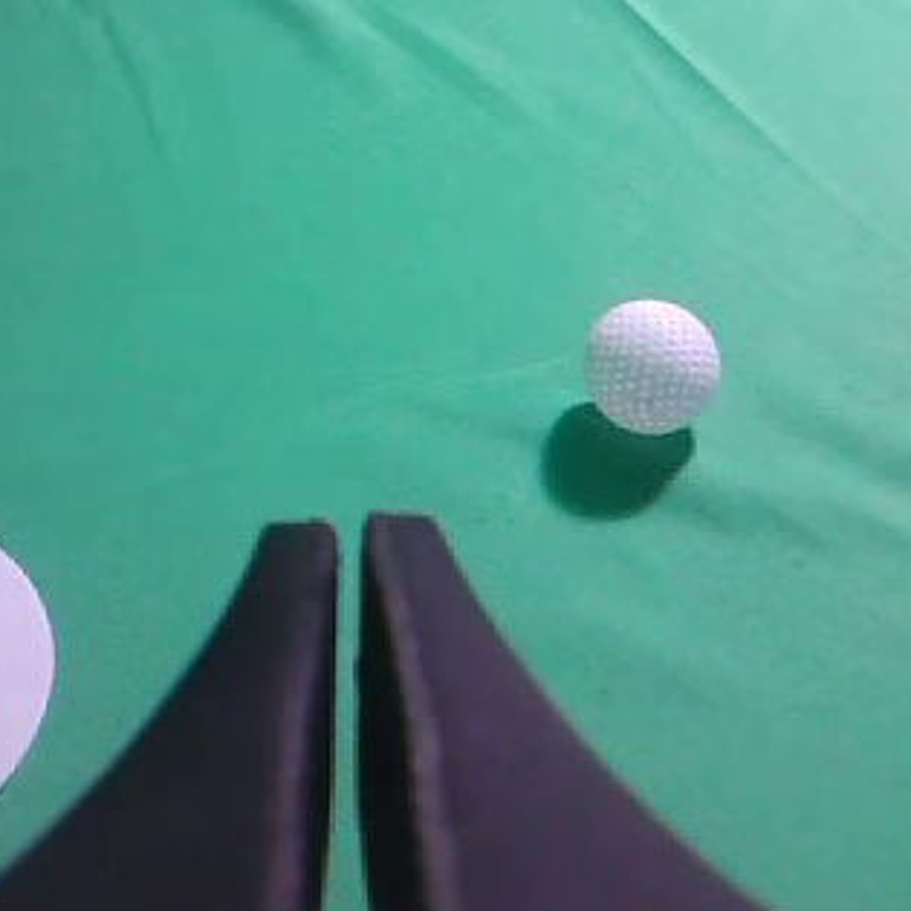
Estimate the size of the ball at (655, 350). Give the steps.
Actual size ≈ 3.9 cm
Endpoints: (655, 302), (655, 435)
Size in pixels = 435 - 302 = 133 px
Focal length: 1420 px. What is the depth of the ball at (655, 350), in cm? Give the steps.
Depth = focal length · actual size / size in pixels = 1420 · 3.9 / 133 = 41.6 cm
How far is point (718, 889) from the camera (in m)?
0.070
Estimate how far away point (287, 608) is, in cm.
9.9
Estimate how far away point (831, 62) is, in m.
0.598
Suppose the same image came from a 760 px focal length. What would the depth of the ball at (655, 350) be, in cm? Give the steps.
Depth = focal length · actual size / size in pixels = 760 · 3.9 / 133 = 22.3 cm
